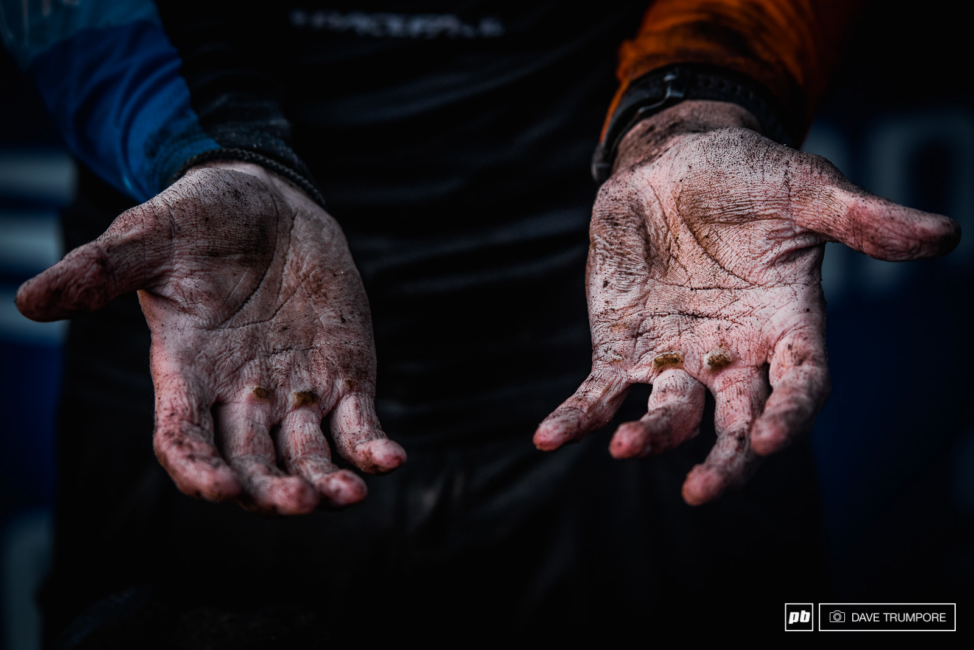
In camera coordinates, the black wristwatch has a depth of 27.5 cm.
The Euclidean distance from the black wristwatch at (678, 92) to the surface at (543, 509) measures 17.8 cm.
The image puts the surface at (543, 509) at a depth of 29.1 cm.
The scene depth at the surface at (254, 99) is 27.4 cm.
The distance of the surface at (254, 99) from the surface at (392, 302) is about 9.7 cm.
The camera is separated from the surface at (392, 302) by 29.8 cm.
